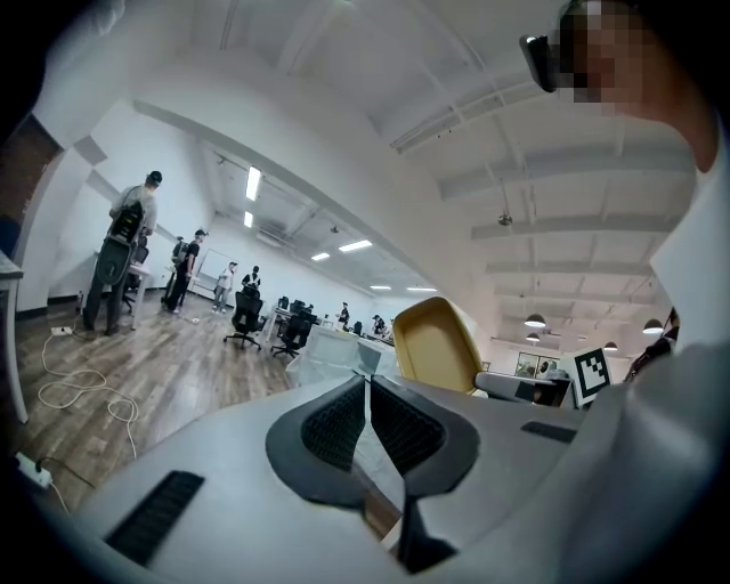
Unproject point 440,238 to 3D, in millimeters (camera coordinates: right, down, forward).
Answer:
(1297, -934, 2854)

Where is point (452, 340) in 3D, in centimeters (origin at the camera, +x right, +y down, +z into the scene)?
(13.1, 7.6, 24.6)

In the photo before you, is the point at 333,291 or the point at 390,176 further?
the point at 333,291

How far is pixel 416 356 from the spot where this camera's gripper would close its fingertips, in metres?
0.171

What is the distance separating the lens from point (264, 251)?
578.4 cm

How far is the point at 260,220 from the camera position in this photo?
5410 mm

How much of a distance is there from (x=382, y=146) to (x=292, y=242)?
5316 mm

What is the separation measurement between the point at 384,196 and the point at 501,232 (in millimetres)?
2957

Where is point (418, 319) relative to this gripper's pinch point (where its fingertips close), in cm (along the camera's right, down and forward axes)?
(7.7, -0.5, 17.2)

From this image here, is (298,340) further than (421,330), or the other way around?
(298,340)

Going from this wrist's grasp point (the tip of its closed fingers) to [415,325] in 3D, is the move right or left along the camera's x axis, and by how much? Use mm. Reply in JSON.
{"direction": "right", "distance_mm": 73}

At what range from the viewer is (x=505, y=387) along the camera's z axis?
0.157 m

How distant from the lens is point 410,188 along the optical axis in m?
2.267

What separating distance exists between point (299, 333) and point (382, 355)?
2.385 metres

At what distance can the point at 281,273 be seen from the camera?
20.279 ft

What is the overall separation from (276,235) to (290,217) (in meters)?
1.352

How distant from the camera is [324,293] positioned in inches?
269.92

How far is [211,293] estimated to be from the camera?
15.814 ft

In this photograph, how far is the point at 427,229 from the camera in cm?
258.0

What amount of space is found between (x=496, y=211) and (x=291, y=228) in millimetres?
5939

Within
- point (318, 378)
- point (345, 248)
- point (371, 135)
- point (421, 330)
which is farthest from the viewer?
point (345, 248)

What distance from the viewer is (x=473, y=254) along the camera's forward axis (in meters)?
3.945

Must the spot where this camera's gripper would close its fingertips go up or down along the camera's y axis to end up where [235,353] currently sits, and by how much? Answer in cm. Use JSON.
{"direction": "down", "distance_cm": 94.4}

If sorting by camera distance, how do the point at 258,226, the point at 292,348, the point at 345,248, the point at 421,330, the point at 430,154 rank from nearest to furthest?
the point at 421,330, the point at 430,154, the point at 292,348, the point at 345,248, the point at 258,226

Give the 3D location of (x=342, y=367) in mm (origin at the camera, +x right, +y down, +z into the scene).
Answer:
(-190, 583, 1243)

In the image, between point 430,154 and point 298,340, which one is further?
point 298,340

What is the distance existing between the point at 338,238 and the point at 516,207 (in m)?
5.063
